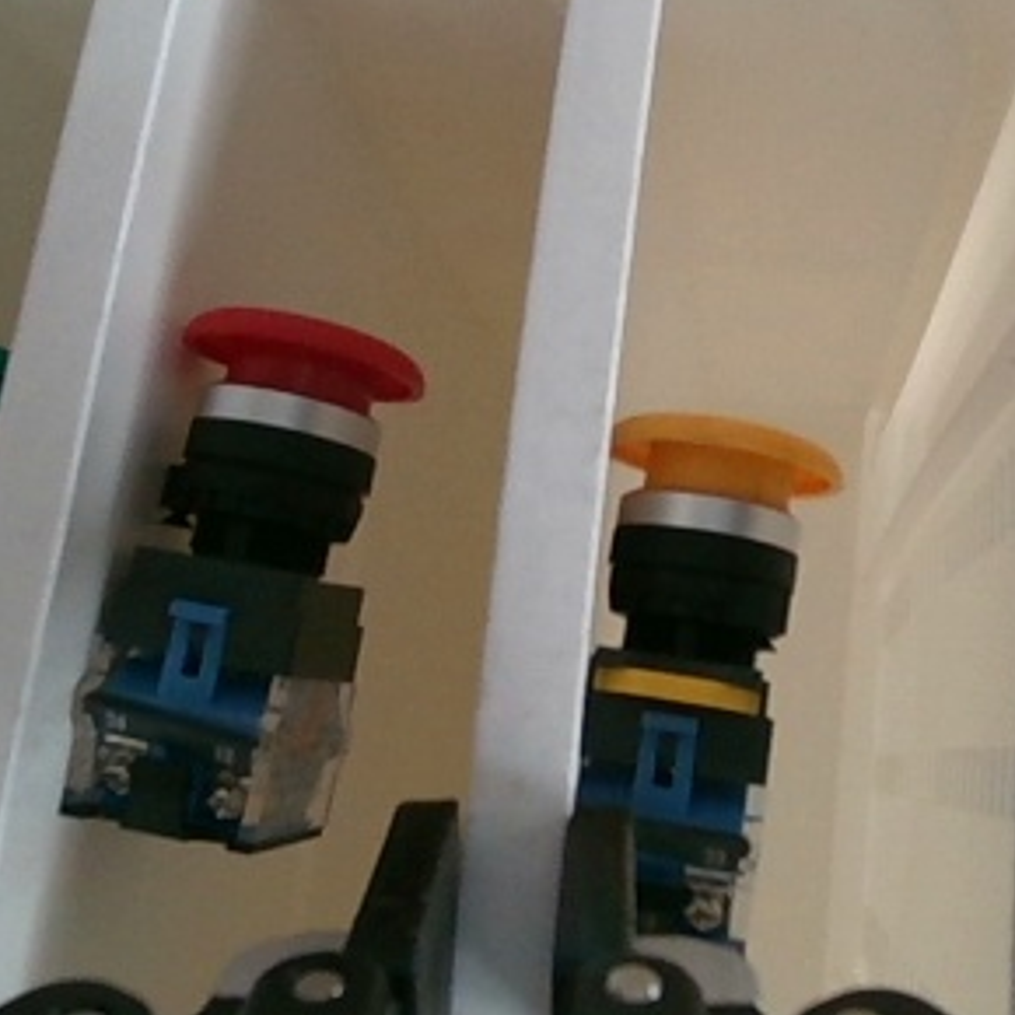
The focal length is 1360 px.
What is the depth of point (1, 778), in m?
0.165
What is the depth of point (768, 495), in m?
0.233
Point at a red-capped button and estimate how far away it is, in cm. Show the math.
Pixel: (337, 365)
Edge pixels: (188, 329), (423, 386)
Size in the image = √((423 − 188)² + (386 − 329)²) = 242 px
Actual size ≈ 3.6 cm
Distance from the camera = focal length × actual size / size in the image = 1360 × 3.6 / 242 = 20.2 cm
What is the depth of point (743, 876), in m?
0.202
